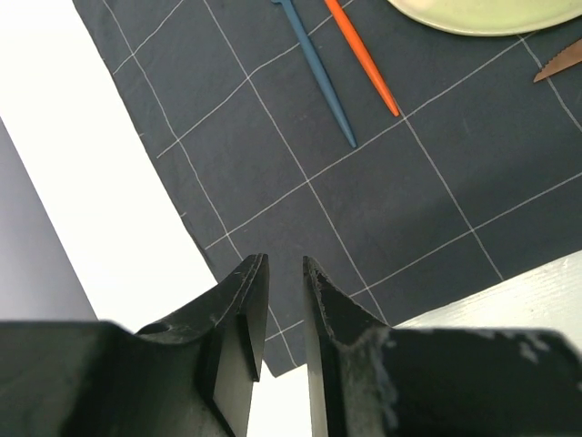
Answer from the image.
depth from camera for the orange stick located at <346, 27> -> 10.4 in
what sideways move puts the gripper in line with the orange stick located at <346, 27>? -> right: 1.6 in
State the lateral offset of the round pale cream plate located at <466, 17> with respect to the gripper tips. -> right: 4.6 in
